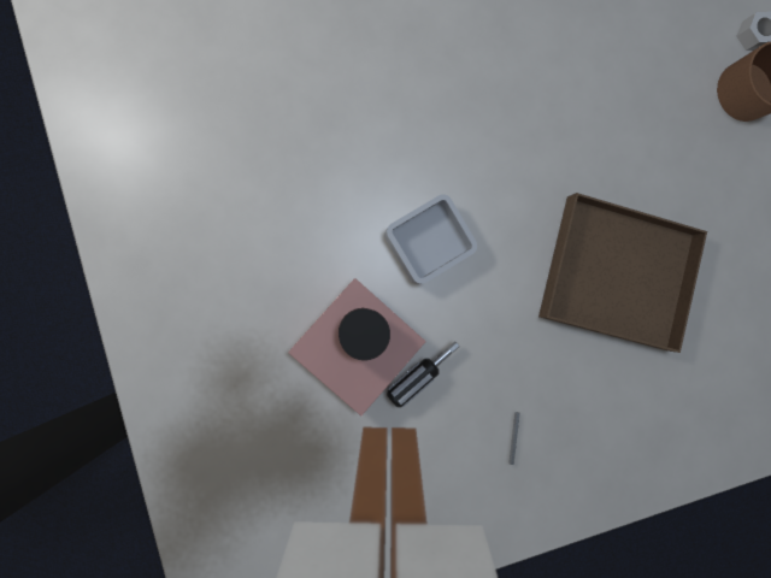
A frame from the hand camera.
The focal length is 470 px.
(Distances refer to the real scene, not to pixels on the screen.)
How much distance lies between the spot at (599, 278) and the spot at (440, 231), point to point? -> about 17.5 centimetres
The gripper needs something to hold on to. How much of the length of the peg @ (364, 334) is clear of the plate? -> about 2.9 centimetres
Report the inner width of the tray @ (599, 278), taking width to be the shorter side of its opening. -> about 12.4 centimetres
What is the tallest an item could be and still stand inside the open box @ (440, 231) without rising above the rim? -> about 1.8 centimetres
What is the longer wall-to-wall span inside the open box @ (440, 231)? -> about 6.1 centimetres
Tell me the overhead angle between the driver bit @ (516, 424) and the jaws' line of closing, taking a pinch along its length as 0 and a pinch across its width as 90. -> about 84 degrees
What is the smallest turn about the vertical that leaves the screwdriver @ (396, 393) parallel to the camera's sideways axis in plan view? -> about 40 degrees
